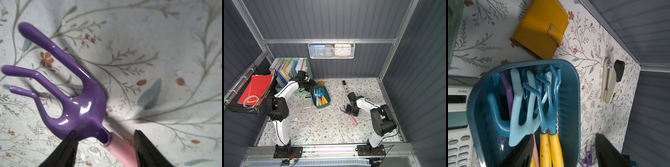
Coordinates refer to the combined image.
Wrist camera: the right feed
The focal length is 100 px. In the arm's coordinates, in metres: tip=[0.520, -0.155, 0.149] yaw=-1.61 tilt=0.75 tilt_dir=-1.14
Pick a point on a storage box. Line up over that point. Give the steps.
Storage box: at (575, 101)
Spot straight below the gripper: (530, 111)
Error right in the picture ≈ 0.093 m
Error up in the picture ≈ -0.005 m (measured in the arm's xy plane; from this camera angle, the point appears above the landing spot)
Picture right, in the arm's axes = (cos(yaw), sin(yaw)) = (cos(-1.61), sin(-1.61)) = (-0.039, -0.999)
Picture up, in the arm's axes = (-sin(yaw), cos(yaw)) = (0.999, -0.039)
Move = error right × picture right + error up × picture up = 0.093 × (-0.039, -0.999) + (-0.005) × (0.999, -0.039) = (-0.009, -0.093) m
New position = tip + move = (0.520, -0.155) + (-0.009, -0.093) = (0.511, -0.248) m
Distance to move = √((-0.009)² + (-0.093)²) = 0.093 m
Lined up to begin with (within 0.02 m)? 0.093 ≥ 0.02, so no
